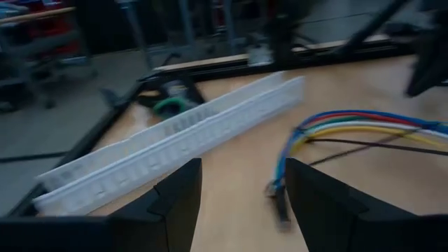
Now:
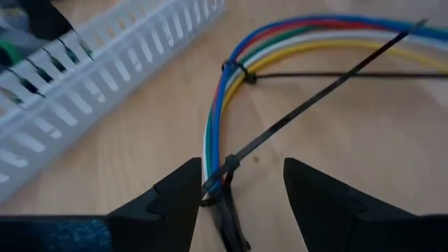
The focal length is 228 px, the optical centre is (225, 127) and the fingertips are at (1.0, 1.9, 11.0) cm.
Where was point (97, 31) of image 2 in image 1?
[222, 102]
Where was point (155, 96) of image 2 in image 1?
[246, 141]
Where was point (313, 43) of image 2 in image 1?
[358, 126]
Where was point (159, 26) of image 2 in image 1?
[259, 104]
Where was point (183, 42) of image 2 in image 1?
[270, 114]
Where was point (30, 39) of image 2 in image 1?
[188, 101]
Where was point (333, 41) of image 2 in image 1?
[371, 126]
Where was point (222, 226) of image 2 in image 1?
[282, 211]
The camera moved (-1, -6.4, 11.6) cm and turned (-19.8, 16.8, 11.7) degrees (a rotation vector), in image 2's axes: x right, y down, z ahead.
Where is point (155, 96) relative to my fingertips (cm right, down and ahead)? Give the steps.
Match in image 1: (246, 141)
Lens distortion: small
Without the rotation = (246, 141) rotated by (19.8, -16.8, -11.7) degrees = (172, 62)
Shift in y = 62 − 96 = -34 px
Pixels from centre = 62 − 127 = -65 px
Depth = (focal length × move down − pixels from centre × move ahead) / shift = (228 × (-6.4) − (-65) × 11.6) / (-34) = (-1459.2 − (-754)) / (-34) = -705.2 / (-34) = 20.7 cm
Right of the camera = (x − centre x) × depth / focal length = (155 − 225) × 20.7 / 228 = -6.4 cm
Down from the camera = (y − centre y) × depth / focal length = (96 − 127) × 20.7 / 228 = -2.8 cm
From the fingertips = (right, down, depth) − fingertips = (-6.4, -2.8, 20.7) − (1.0, 1.9, 11.0) = (-7.4, -4.7, 9.7) cm
Between the fingers? no
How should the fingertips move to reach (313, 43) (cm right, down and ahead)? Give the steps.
Match in image 1: (358, 126)
Lens distortion: small
Without the rotation = (358, 126) rotated by (19.8, -16.8, -11.7) degrees = (275, 29)
Shift in x = 275 − 313 = -38 px
Pixels from centre = 275 − 225 = 50 px
Depth = (focal length × move right − pixels from centre × move ahead) / shift = (228 × (-1) − 50 × 11.6) / (-38) = (-228 − 580) / (-38) = -808 / (-38) = 21.3 cm
Right of the camera ≈ 8.3 cm
Down from the camera ≈ -8.0 cm
From the fingertips = (right, down, depth) − fingertips = (8.3, -8.0, 21.3) − (1.0, 1.9, 11.0) = (7.3, -9.9, 10.3) cm
Between the fingers? no
